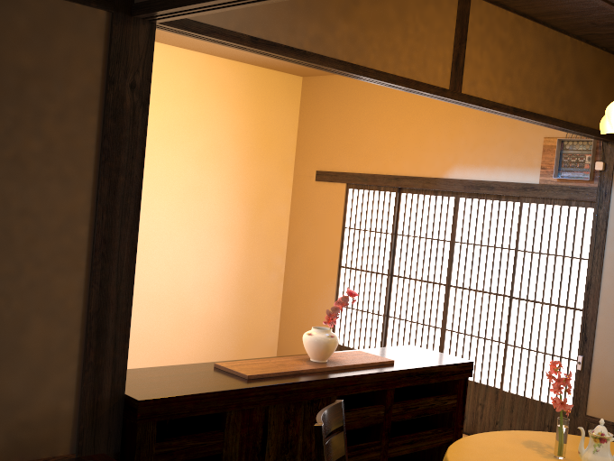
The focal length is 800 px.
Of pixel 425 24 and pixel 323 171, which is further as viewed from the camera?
pixel 323 171

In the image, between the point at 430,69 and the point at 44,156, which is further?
the point at 430,69

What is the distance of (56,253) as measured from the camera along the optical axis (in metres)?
3.00

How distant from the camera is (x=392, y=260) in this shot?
24.0ft

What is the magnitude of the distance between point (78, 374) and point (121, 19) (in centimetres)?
136

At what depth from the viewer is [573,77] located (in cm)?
523

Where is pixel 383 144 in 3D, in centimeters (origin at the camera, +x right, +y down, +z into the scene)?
(71, -79, 740)

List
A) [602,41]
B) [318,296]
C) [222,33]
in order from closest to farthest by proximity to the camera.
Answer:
[222,33]
[602,41]
[318,296]

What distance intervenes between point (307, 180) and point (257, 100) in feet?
3.11

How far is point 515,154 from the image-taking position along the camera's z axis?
6319 mm

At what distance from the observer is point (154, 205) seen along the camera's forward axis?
729cm

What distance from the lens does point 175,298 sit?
7531 mm

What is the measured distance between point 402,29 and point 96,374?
2272 mm

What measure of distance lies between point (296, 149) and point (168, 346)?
7.87ft

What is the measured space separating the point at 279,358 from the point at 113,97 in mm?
1647

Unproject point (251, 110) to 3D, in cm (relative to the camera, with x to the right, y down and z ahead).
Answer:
(-55, -118, 790)

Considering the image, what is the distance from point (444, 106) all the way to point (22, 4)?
15.1 feet

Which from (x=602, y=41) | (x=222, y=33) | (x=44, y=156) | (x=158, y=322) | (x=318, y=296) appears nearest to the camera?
(x=44, y=156)

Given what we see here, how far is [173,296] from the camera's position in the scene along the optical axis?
7.51 meters

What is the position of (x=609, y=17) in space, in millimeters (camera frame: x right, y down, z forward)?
(1777, -1249, 4624)

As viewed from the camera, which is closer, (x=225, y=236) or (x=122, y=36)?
(x=122, y=36)

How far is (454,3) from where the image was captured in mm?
4352

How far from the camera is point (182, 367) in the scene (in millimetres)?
3782
